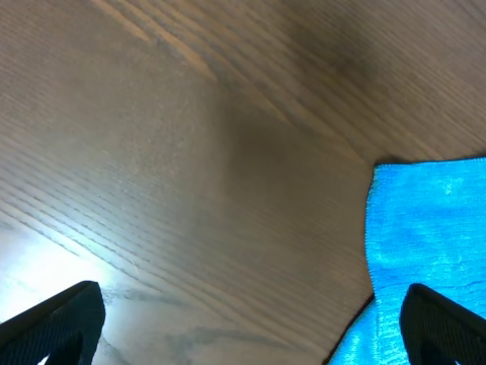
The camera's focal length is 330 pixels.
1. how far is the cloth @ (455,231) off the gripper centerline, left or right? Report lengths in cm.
21.2 to the right
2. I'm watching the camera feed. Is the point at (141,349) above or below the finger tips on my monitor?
below
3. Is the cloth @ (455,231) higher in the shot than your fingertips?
yes
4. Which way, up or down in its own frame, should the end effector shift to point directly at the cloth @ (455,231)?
down
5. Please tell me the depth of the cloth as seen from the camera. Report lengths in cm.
33.7
